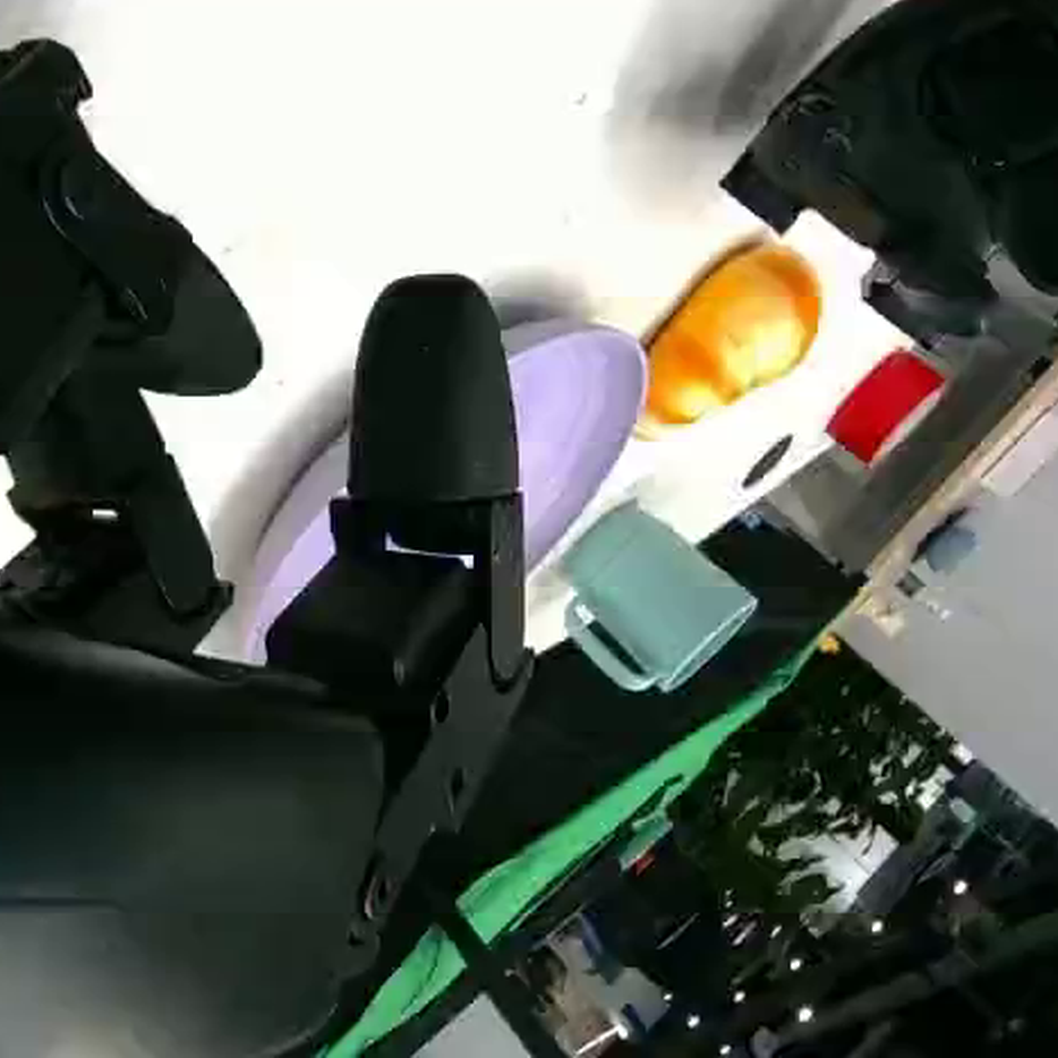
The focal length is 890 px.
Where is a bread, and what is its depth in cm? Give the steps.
Location: (732, 327)
Edge pixels: (648, 421), (808, 261)
Size in the image = √((808 − 648)² + (421 − 261)²) = 226 px
Physical size ≈ 9.7 cm
Depth = focal length × physical size / size in the image = 890 × 9.7 / 226 = 38.2 cm
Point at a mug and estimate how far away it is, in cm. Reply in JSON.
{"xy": [655, 601], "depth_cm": 51.8}
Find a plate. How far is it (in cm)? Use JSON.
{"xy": [574, 413], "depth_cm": 38.0}
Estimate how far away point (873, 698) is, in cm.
368.4
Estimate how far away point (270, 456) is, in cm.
27.2
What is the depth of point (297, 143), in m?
0.199
